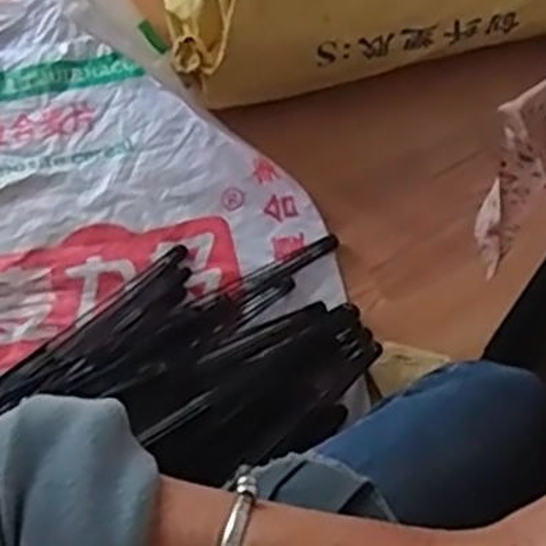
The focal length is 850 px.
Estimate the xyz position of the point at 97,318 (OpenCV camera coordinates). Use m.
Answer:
(-0.234, 0.061, 1.161)

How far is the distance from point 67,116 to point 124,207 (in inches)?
7.73

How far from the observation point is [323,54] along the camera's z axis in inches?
47.98

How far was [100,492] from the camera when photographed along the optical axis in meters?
0.244

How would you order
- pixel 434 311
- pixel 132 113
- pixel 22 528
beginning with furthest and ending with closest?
pixel 132 113
pixel 434 311
pixel 22 528

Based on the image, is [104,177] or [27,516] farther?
[104,177]

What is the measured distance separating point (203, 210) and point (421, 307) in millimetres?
346

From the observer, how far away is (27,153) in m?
1.299

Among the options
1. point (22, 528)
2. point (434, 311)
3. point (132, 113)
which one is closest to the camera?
point (22, 528)

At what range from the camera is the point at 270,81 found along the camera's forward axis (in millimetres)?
1222

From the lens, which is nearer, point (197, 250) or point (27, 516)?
point (27, 516)

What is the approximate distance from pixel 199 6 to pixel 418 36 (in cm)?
32.6

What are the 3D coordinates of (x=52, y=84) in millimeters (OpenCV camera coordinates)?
(-342, -294, 1350)

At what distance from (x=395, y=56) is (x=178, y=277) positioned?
457 mm

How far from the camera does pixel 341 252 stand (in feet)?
3.945

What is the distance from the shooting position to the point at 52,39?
54.33 inches

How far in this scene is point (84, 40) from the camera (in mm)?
1376

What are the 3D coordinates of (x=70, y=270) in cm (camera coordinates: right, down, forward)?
(-27.8, -0.4, 119.5)

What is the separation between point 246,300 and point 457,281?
0.974ft

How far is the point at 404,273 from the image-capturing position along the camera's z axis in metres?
1.199

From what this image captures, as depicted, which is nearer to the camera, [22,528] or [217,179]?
[22,528]

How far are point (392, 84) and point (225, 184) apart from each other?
293mm

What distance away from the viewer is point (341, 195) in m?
1.242
